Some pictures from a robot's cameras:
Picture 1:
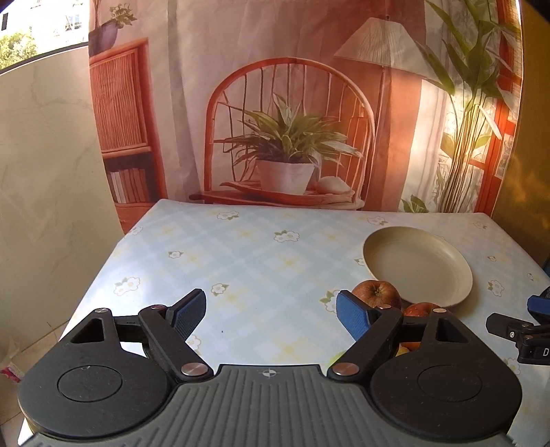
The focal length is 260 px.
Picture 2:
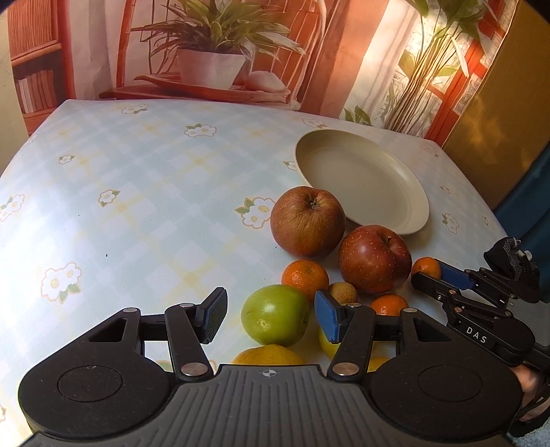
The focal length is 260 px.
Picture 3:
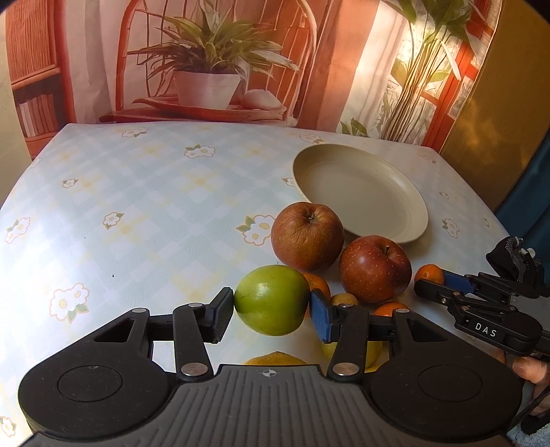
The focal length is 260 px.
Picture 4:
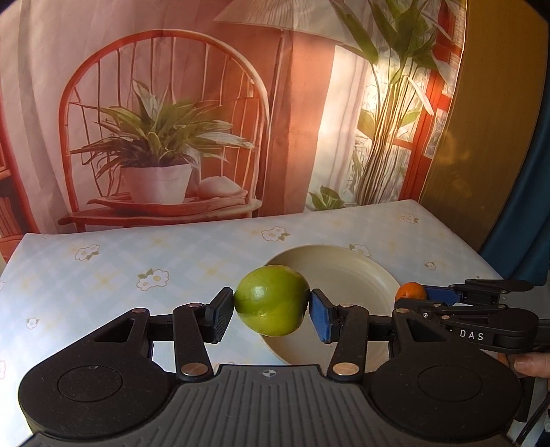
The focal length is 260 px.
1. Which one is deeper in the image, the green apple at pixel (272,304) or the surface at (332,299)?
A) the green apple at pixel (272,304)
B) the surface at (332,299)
B
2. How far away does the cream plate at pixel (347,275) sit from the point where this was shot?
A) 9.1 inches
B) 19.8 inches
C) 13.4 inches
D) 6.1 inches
C
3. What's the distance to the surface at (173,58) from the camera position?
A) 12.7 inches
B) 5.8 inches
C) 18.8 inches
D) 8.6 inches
A
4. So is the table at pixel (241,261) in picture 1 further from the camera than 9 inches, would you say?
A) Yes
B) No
A
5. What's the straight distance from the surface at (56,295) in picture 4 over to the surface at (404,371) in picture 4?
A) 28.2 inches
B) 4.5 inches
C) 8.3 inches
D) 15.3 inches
D
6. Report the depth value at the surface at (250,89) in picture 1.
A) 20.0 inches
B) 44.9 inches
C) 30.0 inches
A
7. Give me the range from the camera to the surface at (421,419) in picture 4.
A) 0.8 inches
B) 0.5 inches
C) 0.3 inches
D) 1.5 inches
D
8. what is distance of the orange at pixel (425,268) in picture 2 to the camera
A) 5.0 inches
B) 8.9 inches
B
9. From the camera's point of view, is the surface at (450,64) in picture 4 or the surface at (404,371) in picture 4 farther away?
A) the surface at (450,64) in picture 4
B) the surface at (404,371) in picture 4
A
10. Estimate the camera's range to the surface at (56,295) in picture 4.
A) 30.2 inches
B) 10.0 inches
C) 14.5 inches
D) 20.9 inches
B
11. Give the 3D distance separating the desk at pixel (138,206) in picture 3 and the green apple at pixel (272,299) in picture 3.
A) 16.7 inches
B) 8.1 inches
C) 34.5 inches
B
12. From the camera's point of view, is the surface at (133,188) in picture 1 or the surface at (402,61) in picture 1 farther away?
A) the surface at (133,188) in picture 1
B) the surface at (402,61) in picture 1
A
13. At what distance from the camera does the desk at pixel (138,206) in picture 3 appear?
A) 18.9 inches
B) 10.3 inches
B
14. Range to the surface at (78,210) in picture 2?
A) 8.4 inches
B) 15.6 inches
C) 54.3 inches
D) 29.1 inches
A
